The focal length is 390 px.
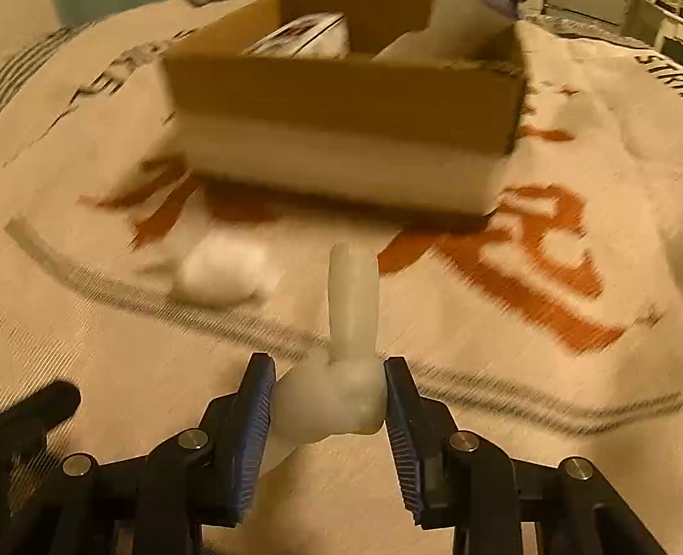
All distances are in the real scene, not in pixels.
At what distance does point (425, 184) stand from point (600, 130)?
0.222m

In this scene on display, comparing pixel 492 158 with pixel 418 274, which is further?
pixel 418 274

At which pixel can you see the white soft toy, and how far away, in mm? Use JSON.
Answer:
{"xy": [351, 345], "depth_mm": 128}

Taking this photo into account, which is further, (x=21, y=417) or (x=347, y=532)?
(x=347, y=532)

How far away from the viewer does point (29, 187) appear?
251mm

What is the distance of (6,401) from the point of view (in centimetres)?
16.6

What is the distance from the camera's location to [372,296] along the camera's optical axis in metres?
0.138

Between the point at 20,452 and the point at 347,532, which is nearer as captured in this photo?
the point at 20,452

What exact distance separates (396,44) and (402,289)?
0.621 ft

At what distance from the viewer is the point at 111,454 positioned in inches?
6.36

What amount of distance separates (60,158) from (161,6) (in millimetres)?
485

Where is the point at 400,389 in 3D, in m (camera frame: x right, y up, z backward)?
(0.016, -0.031, -0.103)

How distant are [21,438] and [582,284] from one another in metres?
0.280

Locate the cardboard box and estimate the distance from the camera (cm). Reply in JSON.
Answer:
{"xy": [347, 123], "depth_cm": 19.1}

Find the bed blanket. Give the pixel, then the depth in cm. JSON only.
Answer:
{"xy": [614, 440], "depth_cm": 14.3}

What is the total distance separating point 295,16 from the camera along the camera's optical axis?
1.002ft

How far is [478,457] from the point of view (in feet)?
0.234

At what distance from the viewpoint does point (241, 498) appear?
66 millimetres

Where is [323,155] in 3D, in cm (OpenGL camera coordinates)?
(-1.0, 6.8, -21.1)

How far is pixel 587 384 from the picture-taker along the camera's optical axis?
17.2 centimetres
